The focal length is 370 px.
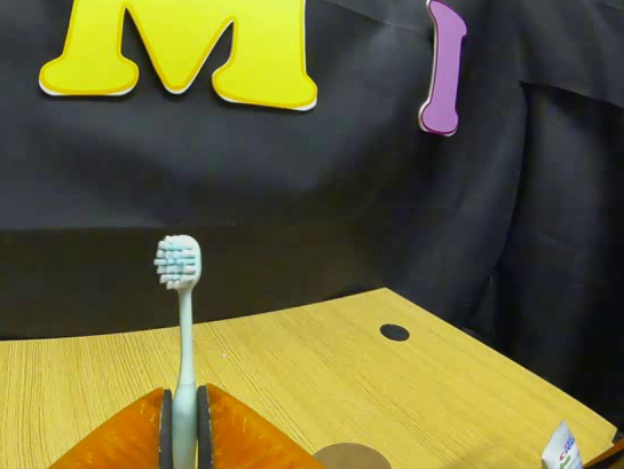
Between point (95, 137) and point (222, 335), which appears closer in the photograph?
point (95, 137)

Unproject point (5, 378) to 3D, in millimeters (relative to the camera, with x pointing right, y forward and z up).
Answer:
(-332, 276, -195)

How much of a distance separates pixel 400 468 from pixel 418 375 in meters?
0.184

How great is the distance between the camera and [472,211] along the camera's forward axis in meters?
0.826

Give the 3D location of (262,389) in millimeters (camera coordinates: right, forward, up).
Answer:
(-48, 405, -211)

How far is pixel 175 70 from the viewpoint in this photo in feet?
1.243

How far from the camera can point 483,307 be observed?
3.256 ft

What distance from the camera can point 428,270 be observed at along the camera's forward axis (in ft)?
2.696

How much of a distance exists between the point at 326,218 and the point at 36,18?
1.697 feet

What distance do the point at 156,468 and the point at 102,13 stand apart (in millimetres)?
473

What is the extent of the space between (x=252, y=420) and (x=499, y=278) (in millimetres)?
1016

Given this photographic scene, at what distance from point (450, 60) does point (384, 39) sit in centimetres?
16.3

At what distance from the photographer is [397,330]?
608 millimetres

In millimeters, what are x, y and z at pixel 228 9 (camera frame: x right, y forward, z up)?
(-81, 394, 338)

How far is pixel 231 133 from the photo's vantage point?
448 mm

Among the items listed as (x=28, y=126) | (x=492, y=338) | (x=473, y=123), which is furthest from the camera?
(x=492, y=338)

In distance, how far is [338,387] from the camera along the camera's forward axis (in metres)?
0.438

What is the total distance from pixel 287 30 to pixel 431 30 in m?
0.313

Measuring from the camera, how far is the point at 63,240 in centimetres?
34.4

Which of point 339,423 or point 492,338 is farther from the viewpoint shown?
point 492,338

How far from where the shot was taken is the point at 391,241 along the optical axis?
2.315 ft

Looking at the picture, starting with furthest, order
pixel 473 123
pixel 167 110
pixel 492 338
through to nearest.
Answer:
1. pixel 492 338
2. pixel 473 123
3. pixel 167 110
